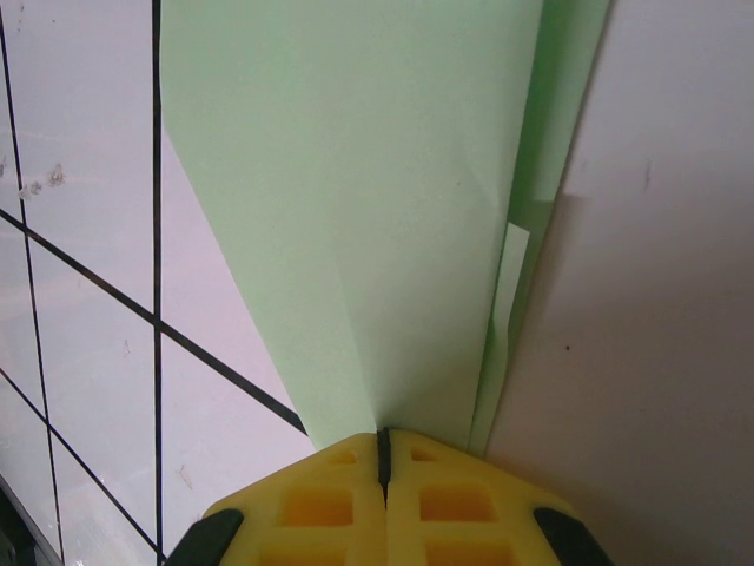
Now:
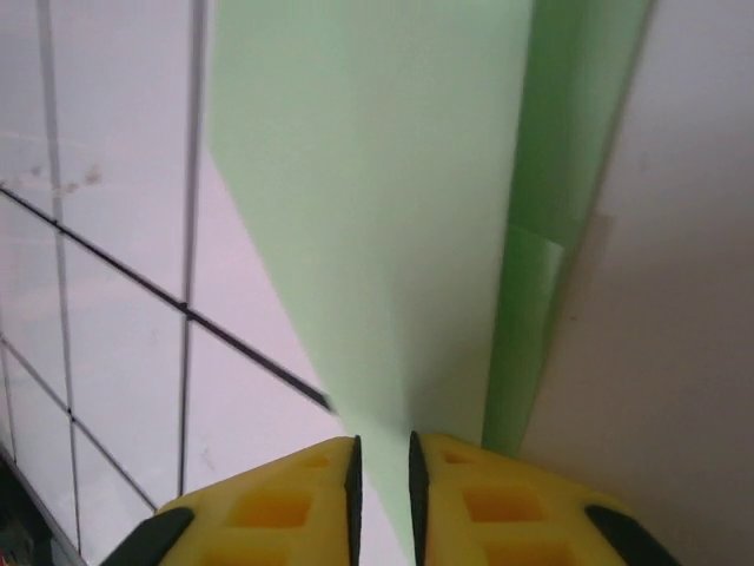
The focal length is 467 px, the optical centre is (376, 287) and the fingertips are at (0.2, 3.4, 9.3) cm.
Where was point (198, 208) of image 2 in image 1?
[162, 207]
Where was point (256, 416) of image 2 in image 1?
[228, 433]
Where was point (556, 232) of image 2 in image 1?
[521, 216]
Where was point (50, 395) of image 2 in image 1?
[26, 402]
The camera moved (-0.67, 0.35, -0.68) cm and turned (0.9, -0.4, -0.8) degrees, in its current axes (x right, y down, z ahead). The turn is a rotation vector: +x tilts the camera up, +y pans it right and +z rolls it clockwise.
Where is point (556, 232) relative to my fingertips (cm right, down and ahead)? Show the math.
In image 1: (521, 216)
Lens distortion: small
Corrected for the turn = (521, 216) rotated by (-0.9, 0.4, 0.8) degrees = (525, 225)
Parallax in x = 525 − 556 = -31 px
Pixels from centre = 525 − 376 = 149 px
Depth = (focal length × move right − pixels from centre × move ahead) / parallax = (467 × (-0.67) − 149 × (-0.68)) / (-31) = (-312.89 − (-101.32)) / (-31) = -211.57 / (-31) = 6.8 cm
Right of the camera = (x − centre x) × depth / focal length = (556 − 376) × 6.8 / 467 = 2.6 cm
Down from the camera = (y − centre y) × depth / focal length = (232 − 287) × 6.8 / 467 = -0.8 cm
Offset = (right, down, depth) − fingertips = (2.6, -0.8, 6.8) − (0.2, 3.4, 9.3) = (2.4, -4.2, -2.5) cm
Between the fingers? no
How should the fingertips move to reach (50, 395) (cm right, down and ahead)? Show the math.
In image 1: (26, 402)
Lens distortion: small
Corrected for the turn = (26, 402) rotated by (-0.9, 0.4, 0.8) degrees = (28, 404)
Parallax in x = 28 − 50 = -22 px
Pixels from centre = 28 − 376 = -348 px
Depth = (focal length × move right − pixels from centre × move ahead) / parallax = (467 × (-0.67) − (-348) × (-0.68)) / (-22) = (-312.89 − 236.64) / (-22) = -549.53 / (-22) = 25.0 cm
Right of the camera ≈ -17.7 cm
Down from the camera ≈ 5.8 cm
Offset = (right, down, depth) − fingertips = (-17.7, 5.8, 25.0) − (0.2, 3.4, 9.3) = (-17.9, 2.4, 15.7) cm
Between the fingers? no
